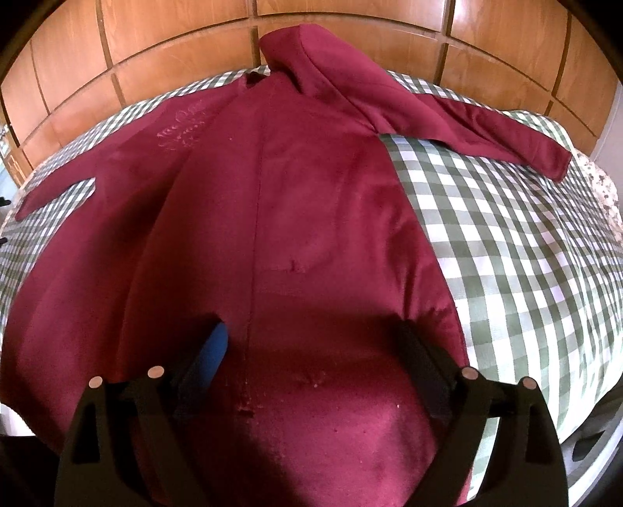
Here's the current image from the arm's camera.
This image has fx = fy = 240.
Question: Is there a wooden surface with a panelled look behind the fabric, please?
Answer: Yes, there is.

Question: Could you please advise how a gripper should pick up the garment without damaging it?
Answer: Pinch a loose fold of the fabric gently and lift it slowly so it doesn't snag or stretch.

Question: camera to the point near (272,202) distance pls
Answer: Around 13.8 cm.

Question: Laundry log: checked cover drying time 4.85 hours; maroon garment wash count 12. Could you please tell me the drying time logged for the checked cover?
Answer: The logged drying time for the checked cover is 4.85 hours.

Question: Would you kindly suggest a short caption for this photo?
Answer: Maroon garment spread on checked fabric

